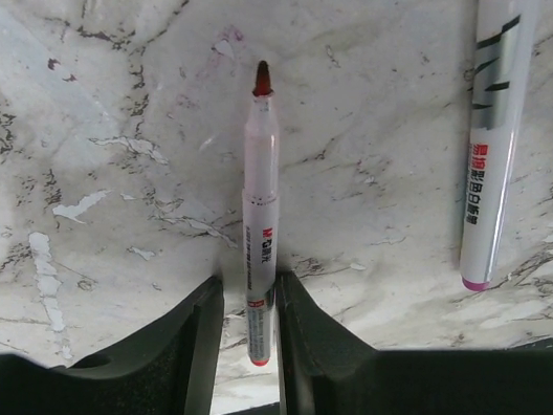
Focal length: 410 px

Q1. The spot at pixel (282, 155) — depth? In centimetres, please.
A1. The camera is 10.7cm from the spot at pixel (282, 155).

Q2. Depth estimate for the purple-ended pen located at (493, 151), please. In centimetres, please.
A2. Its depth is about 9.8cm.

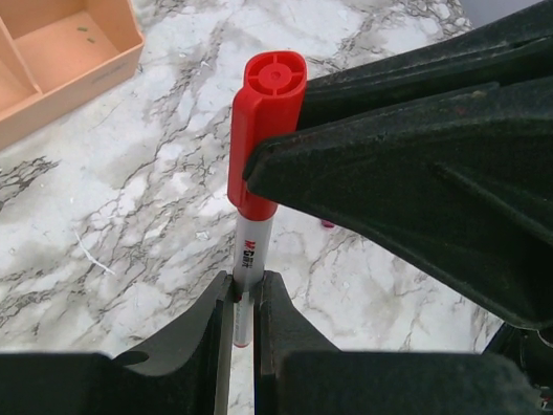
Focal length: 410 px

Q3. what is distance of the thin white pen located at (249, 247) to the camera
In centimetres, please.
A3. Estimated at 11.7cm.

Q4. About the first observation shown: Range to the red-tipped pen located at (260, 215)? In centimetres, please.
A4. 11.4cm, roughly.

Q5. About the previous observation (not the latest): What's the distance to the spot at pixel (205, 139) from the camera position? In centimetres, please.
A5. About 10.3cm from the camera.

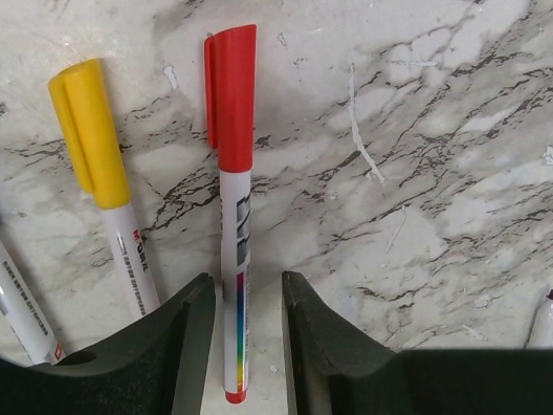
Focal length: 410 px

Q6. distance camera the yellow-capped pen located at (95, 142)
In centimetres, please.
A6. Roughly 11.6cm.

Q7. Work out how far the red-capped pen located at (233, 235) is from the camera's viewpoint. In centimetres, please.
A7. Approximately 13.5cm.

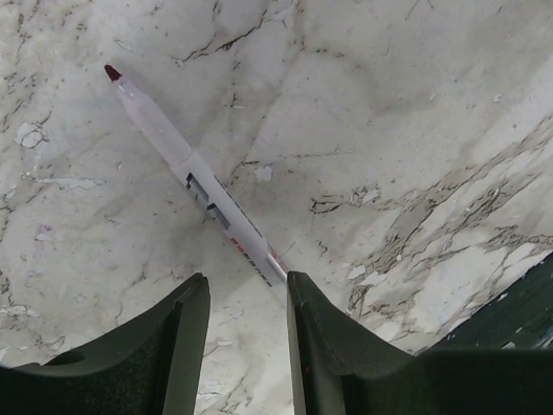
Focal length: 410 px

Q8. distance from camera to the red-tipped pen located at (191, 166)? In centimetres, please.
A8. It's about 13.5cm away.

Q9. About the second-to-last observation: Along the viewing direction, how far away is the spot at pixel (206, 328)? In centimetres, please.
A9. Its depth is about 12.7cm.

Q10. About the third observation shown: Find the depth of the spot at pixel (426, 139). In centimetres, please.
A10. 14.9cm or so.

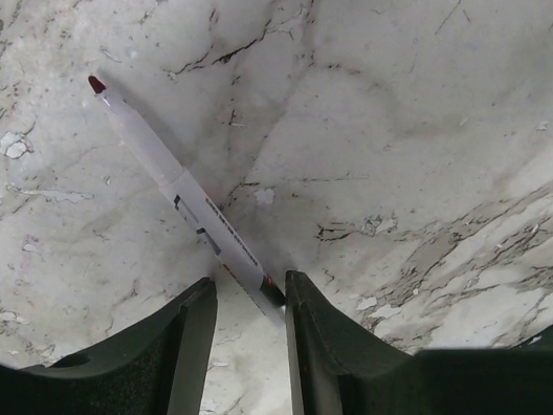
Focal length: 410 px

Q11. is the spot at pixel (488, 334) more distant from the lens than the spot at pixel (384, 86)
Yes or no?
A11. Yes.

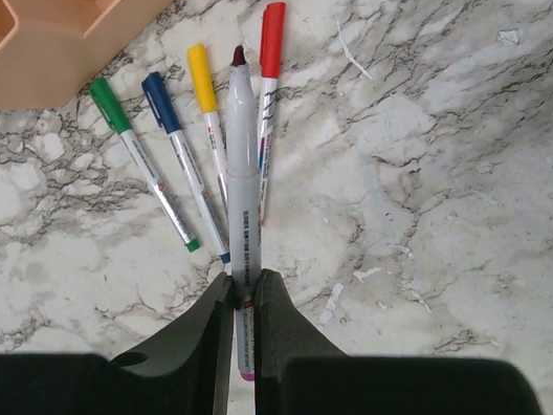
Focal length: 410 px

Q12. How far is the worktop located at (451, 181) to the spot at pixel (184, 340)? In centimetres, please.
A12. roughly 20.8cm

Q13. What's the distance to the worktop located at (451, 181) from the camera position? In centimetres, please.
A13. The camera is 24.6cm from the worktop located at (451, 181).

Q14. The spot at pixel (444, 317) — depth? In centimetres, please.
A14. Depth: 26.6cm.

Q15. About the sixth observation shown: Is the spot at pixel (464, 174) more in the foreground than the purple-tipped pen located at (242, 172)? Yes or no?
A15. No.

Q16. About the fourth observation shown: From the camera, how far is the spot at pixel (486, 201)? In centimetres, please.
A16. Close to 18.2cm.

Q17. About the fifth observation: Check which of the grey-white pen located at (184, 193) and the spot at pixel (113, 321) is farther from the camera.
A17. Probably the spot at pixel (113, 321).

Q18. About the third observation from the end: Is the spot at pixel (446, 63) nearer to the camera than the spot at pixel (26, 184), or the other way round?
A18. Looks like the spot at pixel (26, 184).

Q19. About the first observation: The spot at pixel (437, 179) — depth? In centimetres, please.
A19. That's 11.6cm.

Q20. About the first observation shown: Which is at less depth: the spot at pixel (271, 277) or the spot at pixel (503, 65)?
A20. The spot at pixel (503, 65).

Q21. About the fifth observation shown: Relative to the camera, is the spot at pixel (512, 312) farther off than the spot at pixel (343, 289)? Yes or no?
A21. Yes.

